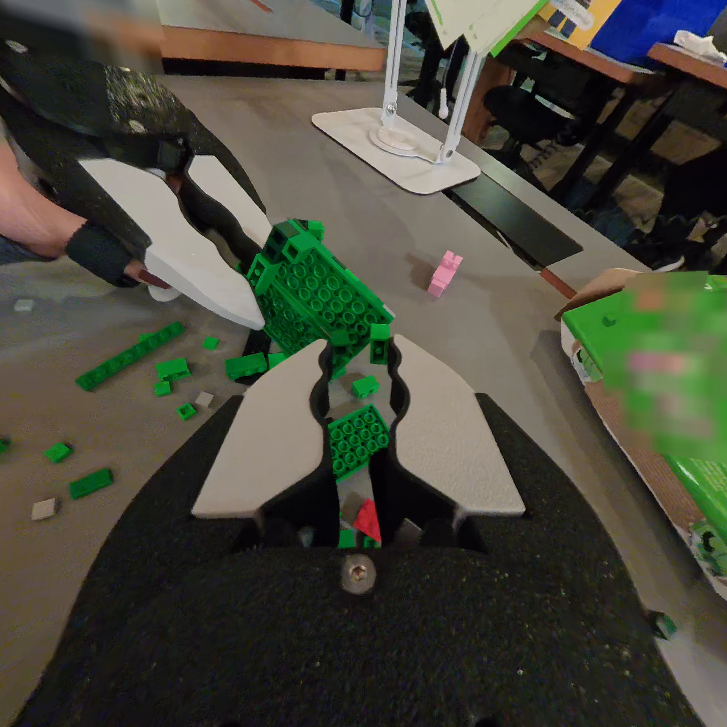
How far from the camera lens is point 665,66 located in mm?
1134

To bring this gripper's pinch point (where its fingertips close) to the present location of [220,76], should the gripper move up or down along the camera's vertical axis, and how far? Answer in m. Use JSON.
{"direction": "up", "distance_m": 0.452}

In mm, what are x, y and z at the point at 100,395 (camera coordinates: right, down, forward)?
(-154, 19, 178)

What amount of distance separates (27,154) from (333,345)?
0.432 ft

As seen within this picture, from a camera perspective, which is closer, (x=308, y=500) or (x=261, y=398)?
(x=308, y=500)

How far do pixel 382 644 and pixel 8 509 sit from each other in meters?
0.198

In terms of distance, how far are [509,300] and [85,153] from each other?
315 mm

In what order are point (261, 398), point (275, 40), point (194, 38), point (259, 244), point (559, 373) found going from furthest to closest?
point (275, 40) > point (194, 38) > point (559, 373) > point (259, 244) > point (261, 398)

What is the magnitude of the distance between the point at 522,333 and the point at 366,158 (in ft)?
1.009

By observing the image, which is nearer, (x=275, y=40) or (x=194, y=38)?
(x=194, y=38)

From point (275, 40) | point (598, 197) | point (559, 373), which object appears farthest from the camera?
point (598, 197)

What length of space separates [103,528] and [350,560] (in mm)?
160

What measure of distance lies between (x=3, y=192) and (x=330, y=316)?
0.519 ft

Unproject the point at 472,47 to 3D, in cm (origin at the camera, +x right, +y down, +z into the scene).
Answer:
(9.2, -26.7, 25.8)

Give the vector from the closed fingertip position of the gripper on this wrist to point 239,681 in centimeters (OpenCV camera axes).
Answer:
(-1.5, 5.0, -10.5)

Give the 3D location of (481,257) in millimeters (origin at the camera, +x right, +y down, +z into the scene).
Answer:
(129, -116, 335)

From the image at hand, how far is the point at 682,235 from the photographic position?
1509 millimetres

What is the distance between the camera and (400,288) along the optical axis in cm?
28.1

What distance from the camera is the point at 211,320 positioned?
0.222 m

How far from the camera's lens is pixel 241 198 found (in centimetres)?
16.7

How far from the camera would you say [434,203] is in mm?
381

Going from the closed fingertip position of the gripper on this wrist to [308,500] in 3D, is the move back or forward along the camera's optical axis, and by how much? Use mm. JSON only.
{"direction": "back", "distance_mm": 74}

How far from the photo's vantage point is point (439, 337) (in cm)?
25.7

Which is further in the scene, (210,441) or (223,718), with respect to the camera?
(210,441)

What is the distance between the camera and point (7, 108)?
11.3cm

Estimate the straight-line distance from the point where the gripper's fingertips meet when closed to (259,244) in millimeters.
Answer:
77

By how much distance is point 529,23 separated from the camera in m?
0.258
